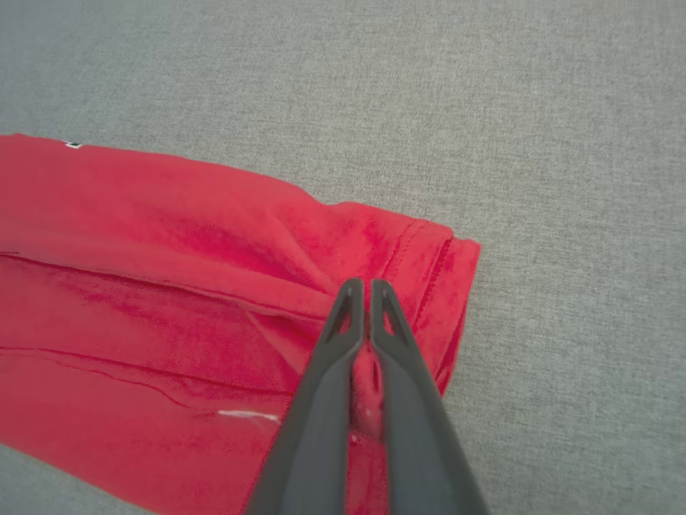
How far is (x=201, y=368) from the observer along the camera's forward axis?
16.8 centimetres

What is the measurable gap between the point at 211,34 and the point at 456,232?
0.212 metres

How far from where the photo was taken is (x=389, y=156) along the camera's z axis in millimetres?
178

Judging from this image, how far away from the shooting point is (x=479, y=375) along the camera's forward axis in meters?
0.142

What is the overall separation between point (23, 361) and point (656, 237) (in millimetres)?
316

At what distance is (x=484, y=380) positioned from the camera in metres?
0.141

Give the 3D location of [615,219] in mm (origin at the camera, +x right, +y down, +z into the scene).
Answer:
(119, -17, 148)

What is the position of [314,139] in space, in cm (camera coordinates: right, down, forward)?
(-1.6, -6.4, 19.0)

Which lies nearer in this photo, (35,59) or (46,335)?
(46,335)

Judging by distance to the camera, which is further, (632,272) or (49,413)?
(49,413)

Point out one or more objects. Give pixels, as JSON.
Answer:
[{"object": "hem", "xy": [439, 279]}]

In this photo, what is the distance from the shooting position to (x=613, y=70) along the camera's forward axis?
0.560ft

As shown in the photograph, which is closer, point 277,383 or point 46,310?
point 277,383

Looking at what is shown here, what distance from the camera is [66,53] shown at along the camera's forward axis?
0.867 feet

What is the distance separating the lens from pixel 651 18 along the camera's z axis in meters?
0.178

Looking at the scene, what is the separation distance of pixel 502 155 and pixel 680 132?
0.272ft

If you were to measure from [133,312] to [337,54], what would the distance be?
185mm

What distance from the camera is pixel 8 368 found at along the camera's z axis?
0.186 metres
